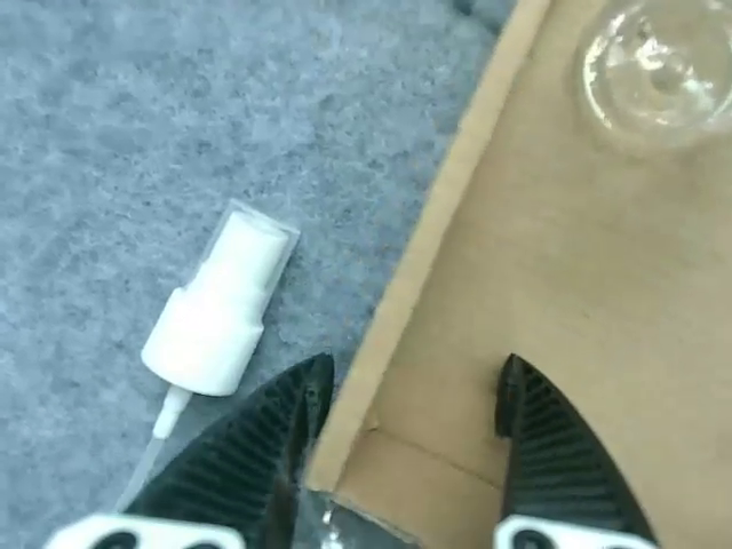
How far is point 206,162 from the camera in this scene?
0.129 m

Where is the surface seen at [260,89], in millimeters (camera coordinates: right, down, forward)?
(-29, -46, 127)

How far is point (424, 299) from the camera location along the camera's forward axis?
125mm

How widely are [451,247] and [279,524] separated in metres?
0.070

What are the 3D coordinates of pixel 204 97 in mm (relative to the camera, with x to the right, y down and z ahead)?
(-43, -44, 128)

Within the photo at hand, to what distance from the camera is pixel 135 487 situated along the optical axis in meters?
0.136

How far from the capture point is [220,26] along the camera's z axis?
0.417 ft

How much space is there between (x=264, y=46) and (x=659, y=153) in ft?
0.318

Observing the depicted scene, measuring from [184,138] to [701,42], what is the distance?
124mm

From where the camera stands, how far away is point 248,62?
0.127 meters

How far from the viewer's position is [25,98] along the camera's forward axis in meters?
0.132

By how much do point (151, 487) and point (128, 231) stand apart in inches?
2.97

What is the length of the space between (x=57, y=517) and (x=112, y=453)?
0.080ft

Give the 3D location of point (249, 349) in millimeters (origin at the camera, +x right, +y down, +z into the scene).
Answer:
(-30, 17, 118)

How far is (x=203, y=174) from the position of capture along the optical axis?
130 millimetres

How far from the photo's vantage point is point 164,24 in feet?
0.420

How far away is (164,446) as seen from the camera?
135mm
